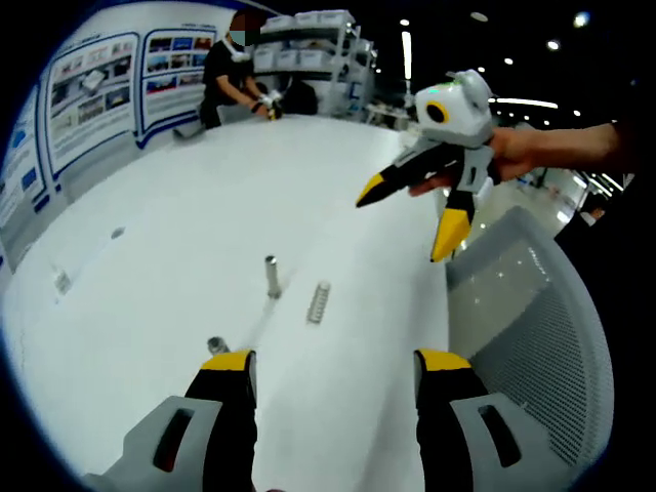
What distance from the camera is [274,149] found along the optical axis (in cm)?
68.5

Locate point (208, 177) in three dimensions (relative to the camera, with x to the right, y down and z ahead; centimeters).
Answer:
(-31.6, -18.8, 47.4)

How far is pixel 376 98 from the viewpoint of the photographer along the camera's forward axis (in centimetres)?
456.2

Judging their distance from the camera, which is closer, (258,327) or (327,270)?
(258,327)

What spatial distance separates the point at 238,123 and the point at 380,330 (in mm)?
1420

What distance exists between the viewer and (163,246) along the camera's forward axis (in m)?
0.278

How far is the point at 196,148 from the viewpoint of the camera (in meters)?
0.691

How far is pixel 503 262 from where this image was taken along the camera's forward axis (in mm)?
241

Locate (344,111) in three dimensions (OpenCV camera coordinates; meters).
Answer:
(0.199, -2.060, 2.730)

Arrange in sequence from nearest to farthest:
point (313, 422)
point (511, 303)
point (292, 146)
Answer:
point (313, 422), point (511, 303), point (292, 146)

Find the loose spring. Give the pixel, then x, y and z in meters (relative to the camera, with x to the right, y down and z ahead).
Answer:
(319, 301), at (-0.014, 0.058, 0.245)

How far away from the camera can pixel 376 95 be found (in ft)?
14.771

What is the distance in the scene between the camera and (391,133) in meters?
1.281

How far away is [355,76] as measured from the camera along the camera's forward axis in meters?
2.441

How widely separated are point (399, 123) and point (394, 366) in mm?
5714

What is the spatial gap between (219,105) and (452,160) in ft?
4.833

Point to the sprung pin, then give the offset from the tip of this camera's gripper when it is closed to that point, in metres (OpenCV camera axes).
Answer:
[217, 345], offset (-0.090, 0.014, 0.024)

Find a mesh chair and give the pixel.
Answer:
(533, 309)

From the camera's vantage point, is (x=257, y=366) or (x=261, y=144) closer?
(x=257, y=366)

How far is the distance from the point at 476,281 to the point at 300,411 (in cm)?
29.2
